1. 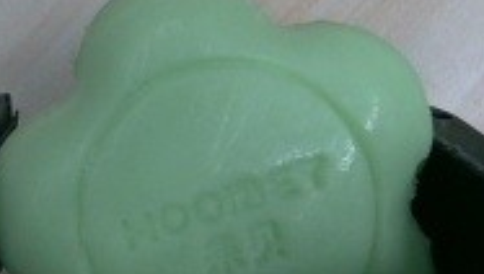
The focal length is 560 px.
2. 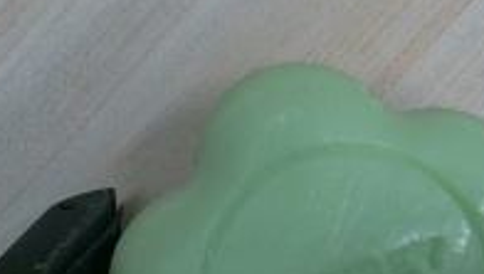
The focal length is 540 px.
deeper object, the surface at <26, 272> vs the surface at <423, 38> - The surface at <423, 38>
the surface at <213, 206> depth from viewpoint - 65 millimeters
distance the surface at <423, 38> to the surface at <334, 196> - 60 millimeters
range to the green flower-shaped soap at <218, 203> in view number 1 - 74 millimeters
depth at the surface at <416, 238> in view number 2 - 62 millimeters
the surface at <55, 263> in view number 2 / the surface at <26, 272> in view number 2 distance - 4 millimeters
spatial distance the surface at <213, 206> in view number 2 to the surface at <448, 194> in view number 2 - 28 millimeters
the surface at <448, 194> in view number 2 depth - 63 millimeters
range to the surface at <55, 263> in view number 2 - 68 millimeters
